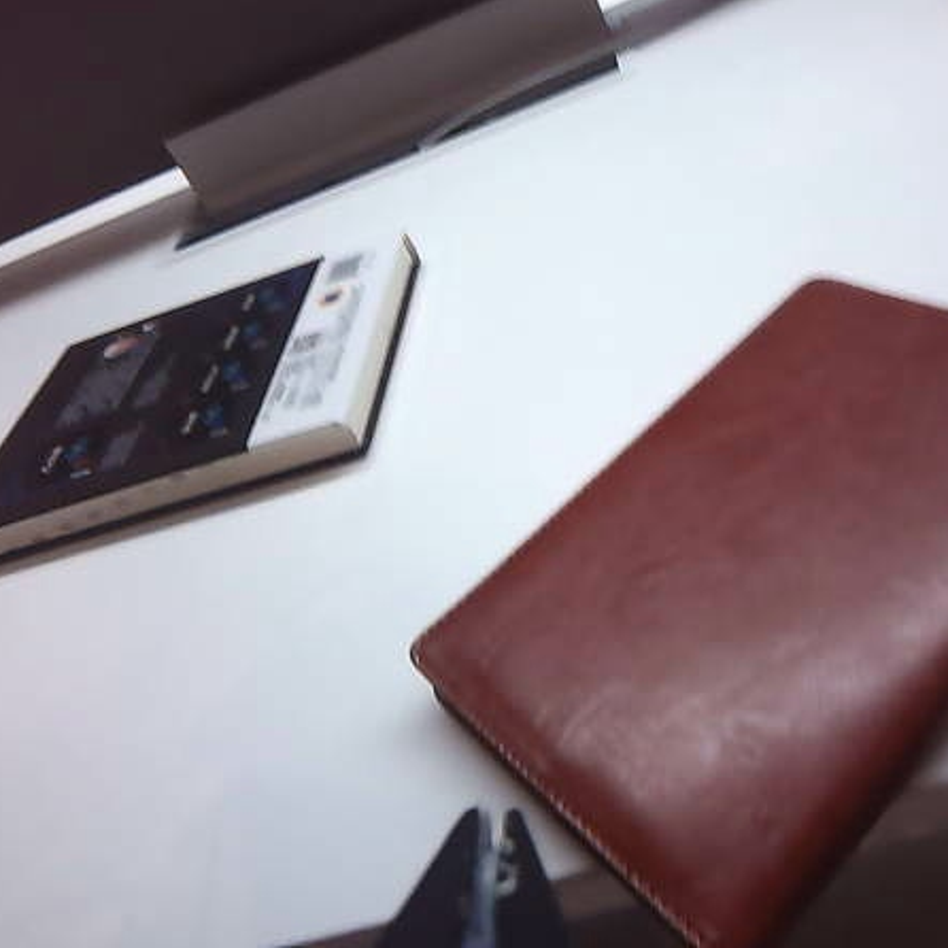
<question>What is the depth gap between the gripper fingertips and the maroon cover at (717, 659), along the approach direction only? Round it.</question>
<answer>5 in</answer>
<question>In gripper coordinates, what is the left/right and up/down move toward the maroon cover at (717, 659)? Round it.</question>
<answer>Right: 2 in / down: 5 in</answer>
